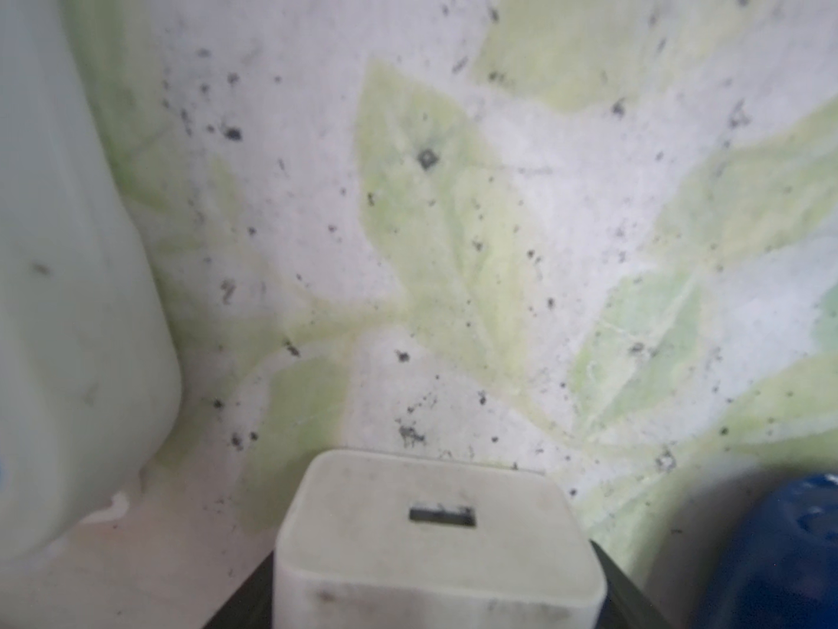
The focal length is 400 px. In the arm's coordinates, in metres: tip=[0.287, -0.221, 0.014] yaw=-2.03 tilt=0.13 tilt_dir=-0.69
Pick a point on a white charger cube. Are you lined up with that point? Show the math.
White charger cube: pixel (439, 594)
Going straight down, the gripper lands at: (441, 549)
Error right in the image ~ -0.001 m
Error up in the image ~ 0.024 m, after correcting for the viewing angle (in raw pixels, the point is below the landing spot)
Image right, in the arm's axes = (cos(yaw), sin(yaw)) = (cos(-2.03), sin(-2.03)) = (-0.443, -0.896)
Image up, in the arm's axes = (-sin(yaw), cos(yaw)) = (0.896, -0.443)
Move = error right * image right + error up * image up = -0.001 * (-0.443, -0.896) + 0.024 * (0.896, -0.443) = (0.022, -0.010) m
New position = tip + move = (0.287, -0.221) + (0.022, -0.010) = (0.309, -0.231) m
Distance to move = sqrt(0.022**2 + (-0.010)**2) = 0.024 m
Lined up (within 0.02 m)? 0.024 >= 0.02, so no
